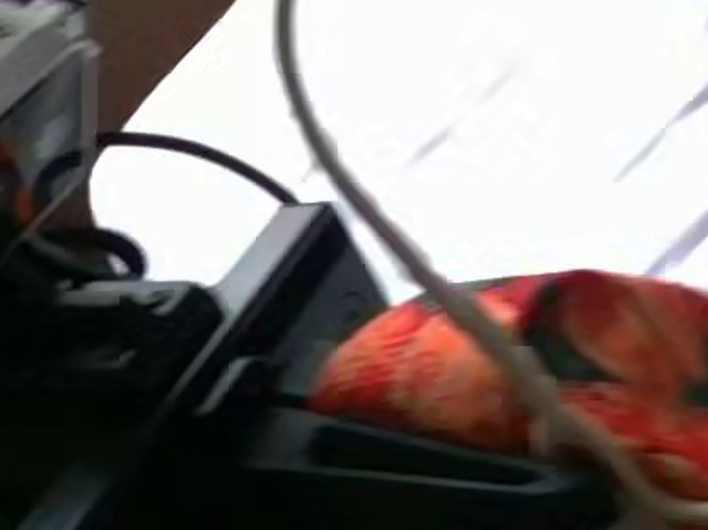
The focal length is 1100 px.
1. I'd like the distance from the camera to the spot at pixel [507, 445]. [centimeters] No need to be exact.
19 cm
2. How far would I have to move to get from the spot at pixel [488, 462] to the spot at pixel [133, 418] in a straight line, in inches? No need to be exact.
3 in
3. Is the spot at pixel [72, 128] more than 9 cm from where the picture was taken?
yes
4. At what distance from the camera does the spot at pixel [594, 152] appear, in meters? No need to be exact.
0.68 m
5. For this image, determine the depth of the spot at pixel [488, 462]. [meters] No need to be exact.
0.19 m
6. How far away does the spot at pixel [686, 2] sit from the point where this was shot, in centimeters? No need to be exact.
70 cm
